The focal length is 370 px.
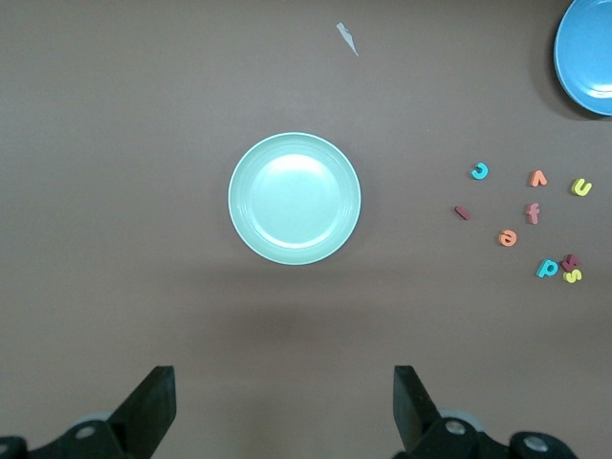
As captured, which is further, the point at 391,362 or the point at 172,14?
the point at 391,362

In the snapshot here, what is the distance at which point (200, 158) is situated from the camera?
1.853ft

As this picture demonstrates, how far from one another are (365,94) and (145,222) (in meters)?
0.392

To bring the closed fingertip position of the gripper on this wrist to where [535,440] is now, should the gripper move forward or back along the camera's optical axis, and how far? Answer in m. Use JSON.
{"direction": "back", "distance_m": 0.068}

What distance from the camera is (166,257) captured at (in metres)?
0.583

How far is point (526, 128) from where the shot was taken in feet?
1.880

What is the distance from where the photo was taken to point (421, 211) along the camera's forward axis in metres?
0.585

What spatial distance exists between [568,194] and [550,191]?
3.1 cm

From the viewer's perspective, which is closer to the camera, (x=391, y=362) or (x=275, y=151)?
(x=275, y=151)

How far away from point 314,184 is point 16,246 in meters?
0.475

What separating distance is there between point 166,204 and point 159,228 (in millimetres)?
40

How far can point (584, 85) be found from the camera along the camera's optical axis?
0.556m

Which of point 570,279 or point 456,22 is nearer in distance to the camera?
point 456,22

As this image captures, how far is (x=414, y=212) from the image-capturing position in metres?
0.585

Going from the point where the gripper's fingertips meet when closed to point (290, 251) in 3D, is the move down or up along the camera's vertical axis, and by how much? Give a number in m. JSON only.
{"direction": "up", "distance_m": 0.035}

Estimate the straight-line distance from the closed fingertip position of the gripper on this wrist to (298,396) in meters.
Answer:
0.502

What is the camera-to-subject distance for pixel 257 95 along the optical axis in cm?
55.5

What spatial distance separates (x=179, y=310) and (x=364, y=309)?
0.300 m

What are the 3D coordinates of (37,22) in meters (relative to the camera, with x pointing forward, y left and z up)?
(0.533, 0.392, 0.306)

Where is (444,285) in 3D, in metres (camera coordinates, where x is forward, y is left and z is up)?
(0.602, -0.220, -0.084)

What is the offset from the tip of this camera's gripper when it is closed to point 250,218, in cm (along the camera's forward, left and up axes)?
(40.5, 8.0, 8.6)

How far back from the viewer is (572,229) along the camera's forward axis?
1.957 feet

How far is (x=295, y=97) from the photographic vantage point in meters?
0.557

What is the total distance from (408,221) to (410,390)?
1.578ft

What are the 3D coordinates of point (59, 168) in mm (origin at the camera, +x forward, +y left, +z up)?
(561, 381, 99)
